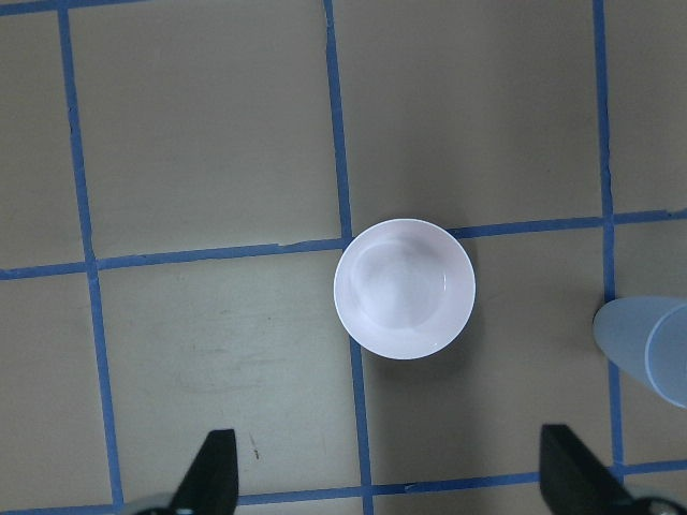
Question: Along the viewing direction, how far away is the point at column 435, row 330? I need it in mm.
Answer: 445 millimetres.

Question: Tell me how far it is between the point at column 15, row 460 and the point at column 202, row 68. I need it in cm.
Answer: 41.8 centimetres.

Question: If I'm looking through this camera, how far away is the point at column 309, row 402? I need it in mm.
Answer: 474 millimetres.

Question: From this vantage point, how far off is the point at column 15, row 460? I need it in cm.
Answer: 48.1 centimetres.

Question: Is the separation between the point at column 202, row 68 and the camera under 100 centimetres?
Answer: Yes.

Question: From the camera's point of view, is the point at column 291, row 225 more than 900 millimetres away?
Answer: No.

